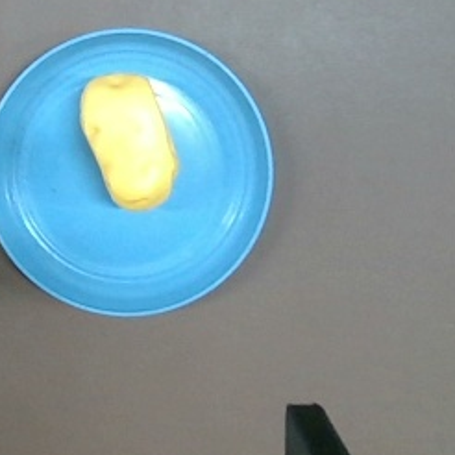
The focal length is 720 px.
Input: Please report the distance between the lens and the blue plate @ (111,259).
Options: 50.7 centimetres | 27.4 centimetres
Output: 50.7 centimetres
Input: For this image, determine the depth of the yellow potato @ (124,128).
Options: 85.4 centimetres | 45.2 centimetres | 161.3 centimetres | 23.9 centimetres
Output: 45.2 centimetres
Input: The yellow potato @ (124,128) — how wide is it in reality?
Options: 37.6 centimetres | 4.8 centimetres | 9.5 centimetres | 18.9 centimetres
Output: 4.8 centimetres
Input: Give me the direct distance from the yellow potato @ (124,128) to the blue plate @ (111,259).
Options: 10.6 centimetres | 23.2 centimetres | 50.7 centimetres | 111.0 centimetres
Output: 10.6 centimetres
